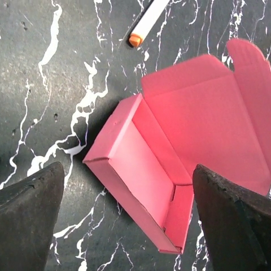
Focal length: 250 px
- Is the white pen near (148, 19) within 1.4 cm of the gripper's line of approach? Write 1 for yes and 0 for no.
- 0
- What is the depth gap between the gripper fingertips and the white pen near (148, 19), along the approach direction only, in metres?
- approx. 0.148 m
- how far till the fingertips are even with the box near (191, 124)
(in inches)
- approx. 2.5 in
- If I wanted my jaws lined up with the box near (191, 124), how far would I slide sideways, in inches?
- right: 2.1 in
